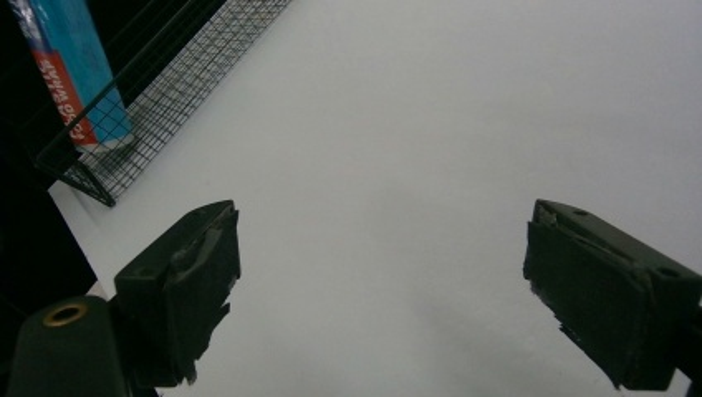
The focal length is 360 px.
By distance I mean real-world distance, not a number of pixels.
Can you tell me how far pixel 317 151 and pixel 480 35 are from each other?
0.151 meters

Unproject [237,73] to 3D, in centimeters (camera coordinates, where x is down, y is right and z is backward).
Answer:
(-14.0, -12.7, -40.3)

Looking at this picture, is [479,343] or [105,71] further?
[105,71]

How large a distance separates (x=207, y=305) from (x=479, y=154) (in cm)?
18.5

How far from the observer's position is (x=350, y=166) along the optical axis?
0.851 ft

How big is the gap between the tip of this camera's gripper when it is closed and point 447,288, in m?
0.094

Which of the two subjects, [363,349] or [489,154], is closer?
[363,349]

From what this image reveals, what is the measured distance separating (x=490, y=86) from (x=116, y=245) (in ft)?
1.152

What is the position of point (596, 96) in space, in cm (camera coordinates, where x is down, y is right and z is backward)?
(-5.8, 14.0, -20.3)

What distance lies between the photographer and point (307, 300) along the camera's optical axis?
0.219 m

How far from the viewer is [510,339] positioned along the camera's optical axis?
6.38 inches

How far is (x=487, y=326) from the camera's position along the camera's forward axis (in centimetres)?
16.9

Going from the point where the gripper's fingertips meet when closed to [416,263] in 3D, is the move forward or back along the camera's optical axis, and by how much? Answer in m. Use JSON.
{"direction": "forward", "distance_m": 0.088}

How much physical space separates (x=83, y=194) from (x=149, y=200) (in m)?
0.134

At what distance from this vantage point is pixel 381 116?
270mm

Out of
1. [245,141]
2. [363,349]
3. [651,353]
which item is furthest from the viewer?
[245,141]

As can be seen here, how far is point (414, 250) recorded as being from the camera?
20.5 cm

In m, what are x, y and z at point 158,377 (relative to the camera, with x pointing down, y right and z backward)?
(0.034, -0.036, -0.066)

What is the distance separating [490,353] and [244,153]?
25.2 cm

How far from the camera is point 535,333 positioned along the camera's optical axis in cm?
15.9

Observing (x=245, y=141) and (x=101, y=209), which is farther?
(x=101, y=209)

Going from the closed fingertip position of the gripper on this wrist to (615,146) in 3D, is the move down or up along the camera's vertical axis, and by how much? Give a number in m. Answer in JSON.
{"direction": "up", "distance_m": 0.033}

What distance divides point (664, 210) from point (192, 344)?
0.644 feet

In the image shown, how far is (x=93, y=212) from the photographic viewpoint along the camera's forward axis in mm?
389

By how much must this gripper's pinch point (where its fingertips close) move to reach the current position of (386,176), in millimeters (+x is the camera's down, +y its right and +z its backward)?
(-21, 15, -128)

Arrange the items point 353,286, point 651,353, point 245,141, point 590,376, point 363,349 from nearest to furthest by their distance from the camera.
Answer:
point 651,353, point 590,376, point 363,349, point 353,286, point 245,141

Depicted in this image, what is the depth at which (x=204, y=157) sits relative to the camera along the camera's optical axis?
348mm
